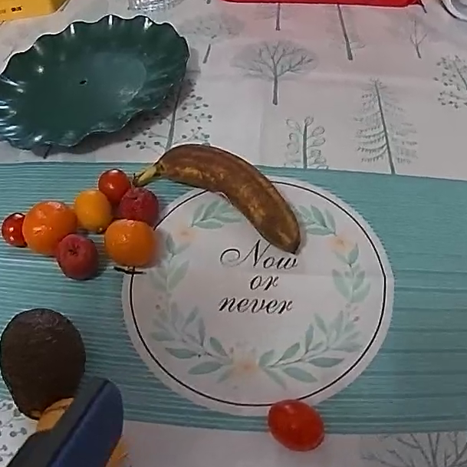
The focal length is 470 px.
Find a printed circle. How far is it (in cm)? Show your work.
Pixel: (256, 292)
Edge pixels: (125, 320), (391, 276)
Size in the image = sqrt((391 - 125)^2 + (320 - 276)^2) = 270 px
Physical size: about 20.5 cm
Depth = focal length * physical size / size in the image = 470 * 20.5 / 270 = 35.7 cm
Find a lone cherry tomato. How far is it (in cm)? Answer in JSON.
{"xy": [294, 424], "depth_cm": 27.0}
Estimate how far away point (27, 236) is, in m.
0.328
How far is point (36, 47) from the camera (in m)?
0.483
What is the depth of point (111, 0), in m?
0.596
